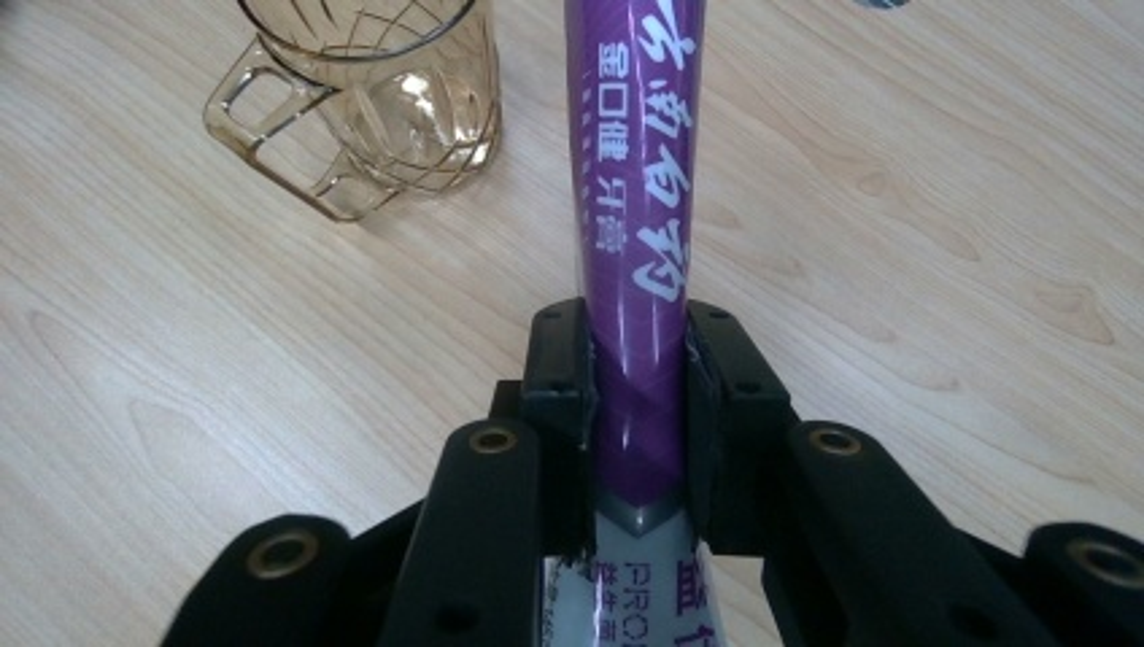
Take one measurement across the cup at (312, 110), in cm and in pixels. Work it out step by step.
True span ~ 10.1 cm
Edge pixels: (206, 110), (497, 110)
Span in the image = 497 - 206 = 291 px
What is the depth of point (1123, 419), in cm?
25.5
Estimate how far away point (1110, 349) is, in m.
0.263
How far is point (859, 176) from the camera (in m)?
0.276
